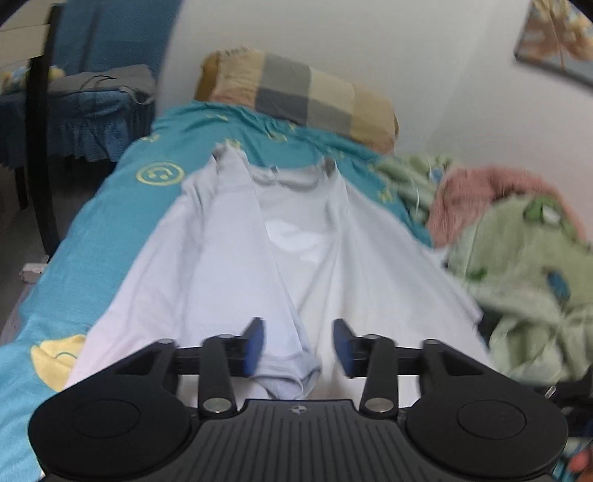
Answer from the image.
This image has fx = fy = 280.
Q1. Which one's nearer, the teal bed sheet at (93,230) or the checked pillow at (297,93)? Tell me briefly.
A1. The nearer one is the teal bed sheet.

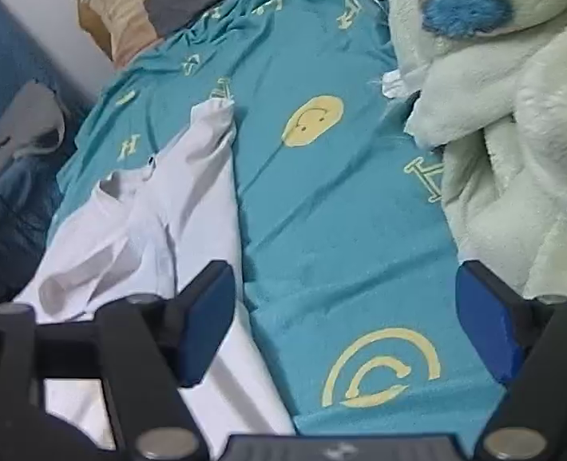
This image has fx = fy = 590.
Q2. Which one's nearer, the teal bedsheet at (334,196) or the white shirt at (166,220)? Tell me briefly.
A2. The nearer one is the teal bedsheet.

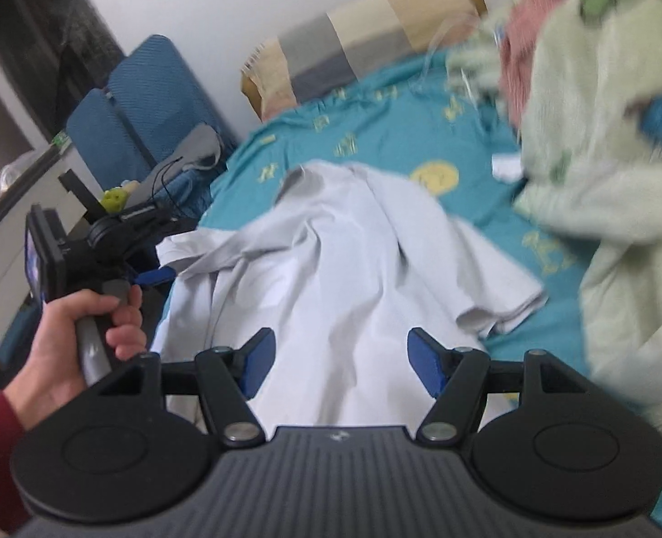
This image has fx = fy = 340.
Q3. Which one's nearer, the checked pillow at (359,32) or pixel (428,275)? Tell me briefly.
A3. The nearer one is pixel (428,275).

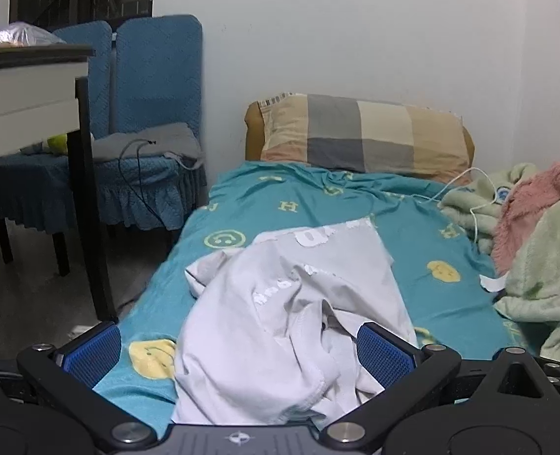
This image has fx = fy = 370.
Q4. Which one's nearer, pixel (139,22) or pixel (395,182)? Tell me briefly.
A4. The nearer one is pixel (395,182).

